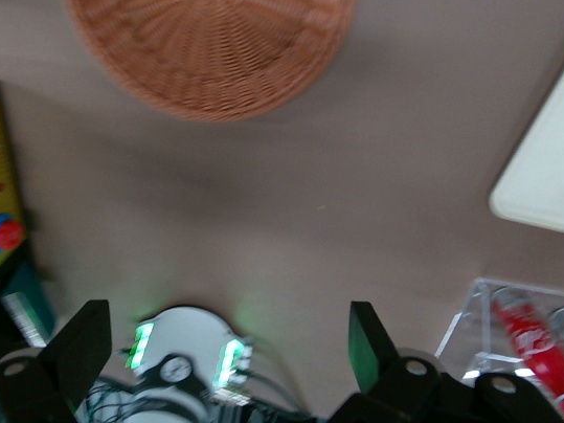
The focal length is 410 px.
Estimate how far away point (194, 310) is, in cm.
67.6
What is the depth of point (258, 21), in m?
0.440
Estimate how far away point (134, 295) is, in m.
0.703
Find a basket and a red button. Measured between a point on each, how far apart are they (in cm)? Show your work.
Basket: at (209, 10), depth ≈ 44.1 cm
Red button: at (8, 235), depth ≈ 56.4 cm
Gap across the image ≈ 39.6 cm
Depth gap = 56.4 - 44.1 = 12.3 cm
Straight-line distance = √(gap across the image² + depth gap²) = √(39.6² + 12.3²) = 41.5 cm
